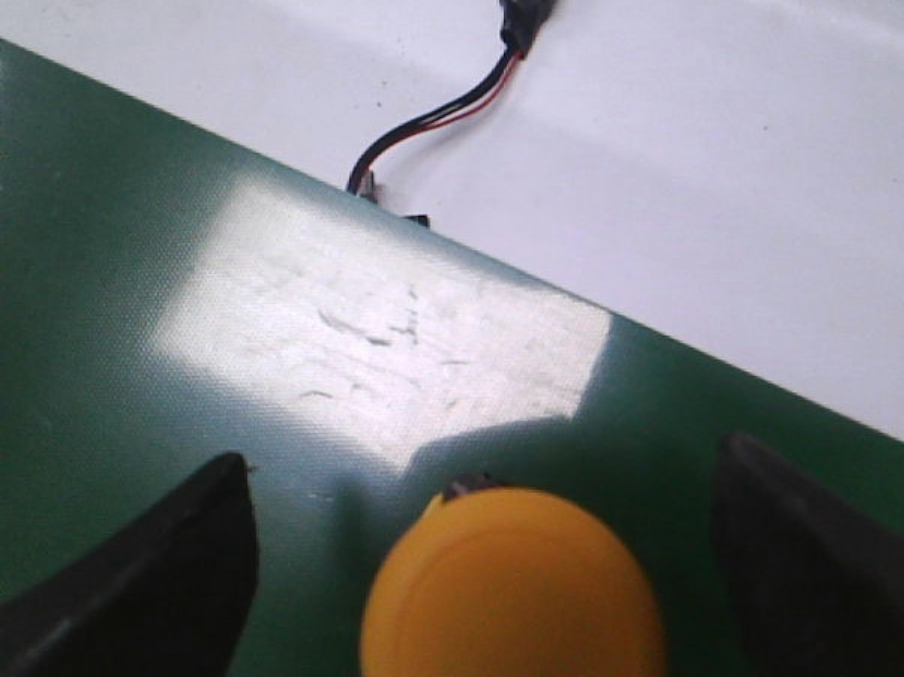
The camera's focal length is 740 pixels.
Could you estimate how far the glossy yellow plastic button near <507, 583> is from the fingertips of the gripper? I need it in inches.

0.7 in

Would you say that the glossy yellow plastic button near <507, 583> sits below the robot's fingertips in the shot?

yes

